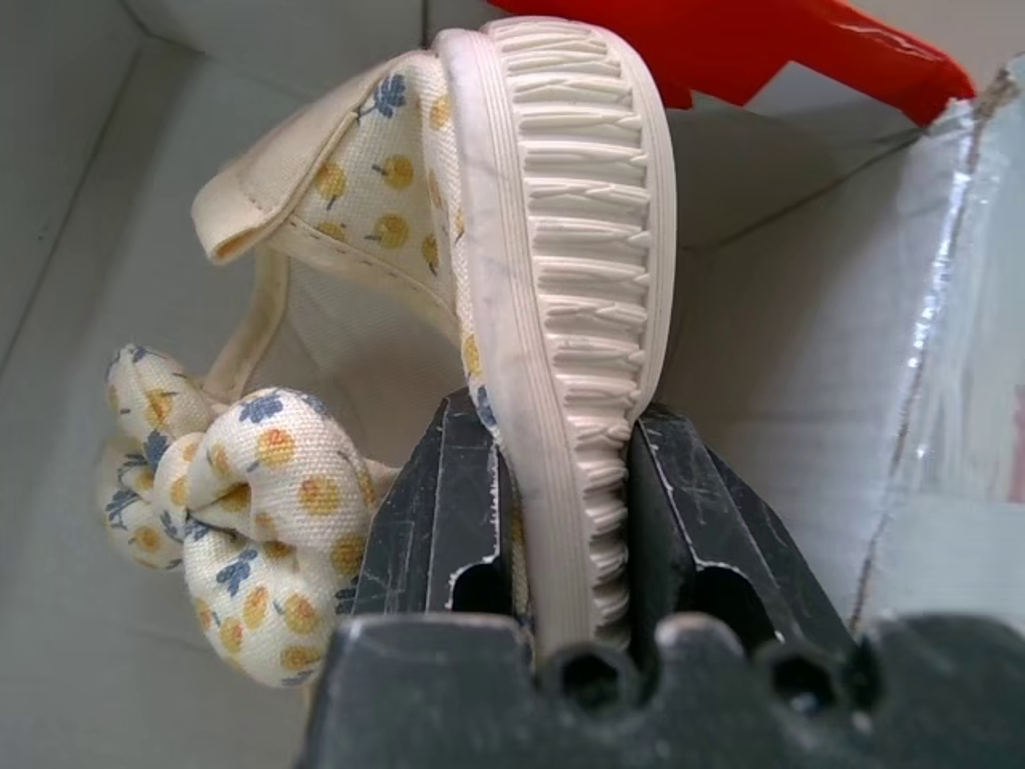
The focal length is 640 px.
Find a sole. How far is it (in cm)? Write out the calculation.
Position in the image: (561, 116)
Edges: (479, 344), (667, 318)
Size in pixels = √((667 - 479)² + (344 - 318)²) = 190 px
Actual size ≈ 2.5 cm
Depth = focal length · actual size / size in pixels = 640 · 2.5 / 190 = 8.4 cm
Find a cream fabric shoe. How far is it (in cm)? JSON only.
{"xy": [468, 204], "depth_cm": 7.8}
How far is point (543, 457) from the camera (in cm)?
7.4
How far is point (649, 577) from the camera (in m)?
0.070
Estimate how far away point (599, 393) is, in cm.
7.7
